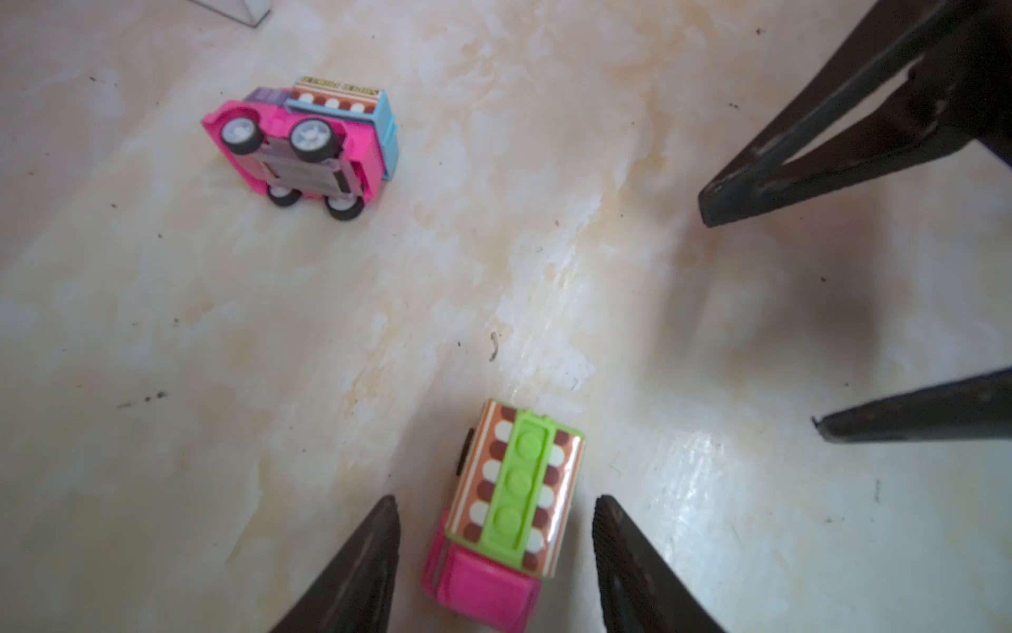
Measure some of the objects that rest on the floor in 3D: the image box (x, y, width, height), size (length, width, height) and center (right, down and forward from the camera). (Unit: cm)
1. pink toy truck: [202, 77, 197, 144]; [5.1, 3.3, 2.8]; [-6.5, -5.4, 11.8] cm

